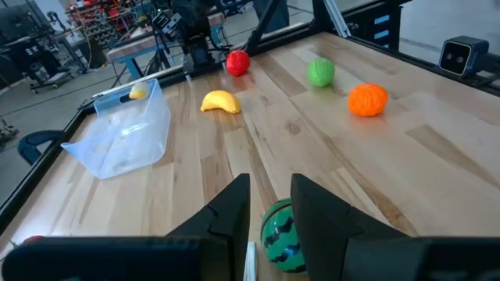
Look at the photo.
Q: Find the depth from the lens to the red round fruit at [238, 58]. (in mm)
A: approx. 621mm
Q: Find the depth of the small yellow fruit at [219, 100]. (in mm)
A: approx. 499mm
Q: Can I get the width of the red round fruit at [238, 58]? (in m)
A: approx. 0.056m
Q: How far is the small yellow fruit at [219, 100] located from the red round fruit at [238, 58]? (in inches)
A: approx. 6.9in
